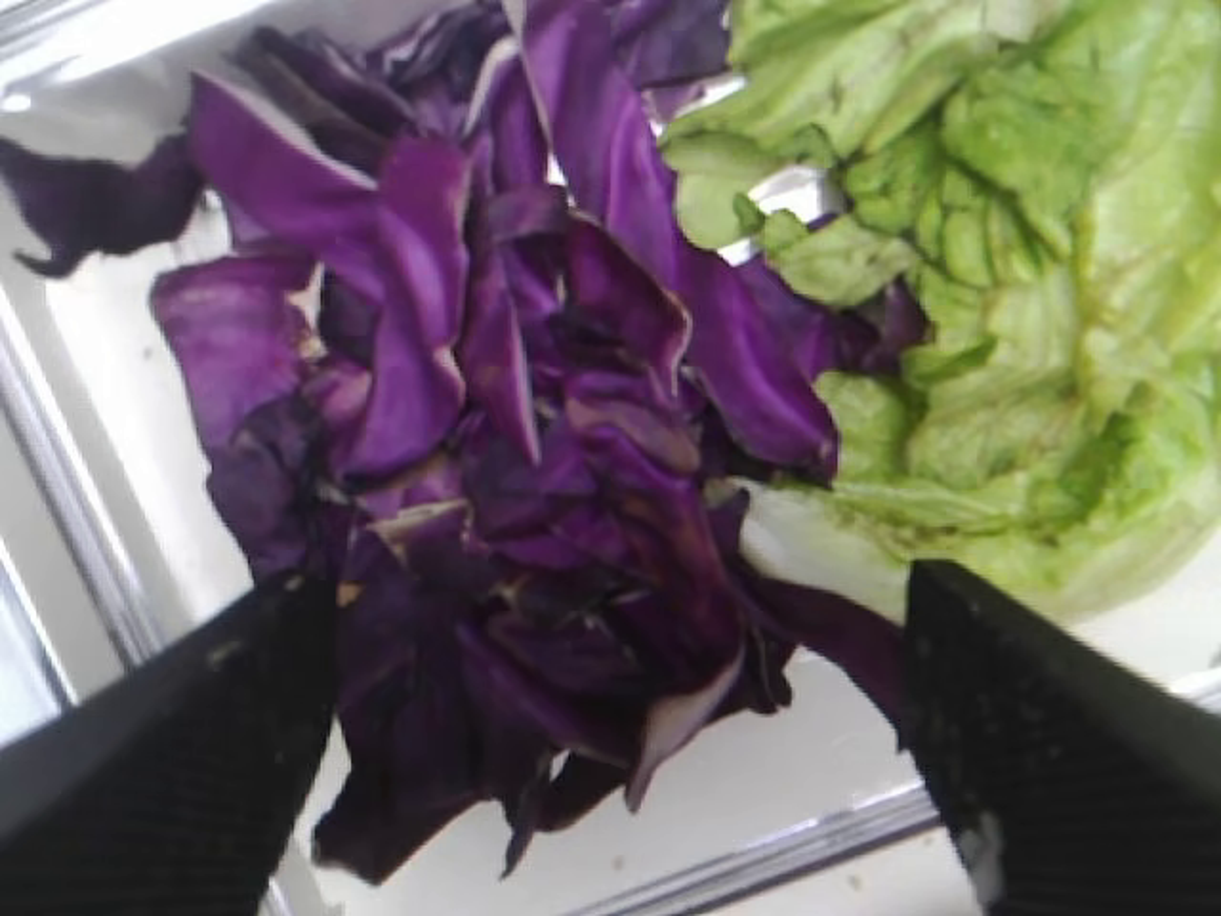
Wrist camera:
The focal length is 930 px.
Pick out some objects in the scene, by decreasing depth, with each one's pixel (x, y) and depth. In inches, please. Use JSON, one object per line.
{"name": "clear plastic container", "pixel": [90, 386], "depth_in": 6.5}
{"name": "green lettuce", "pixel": [1044, 180], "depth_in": 5.0}

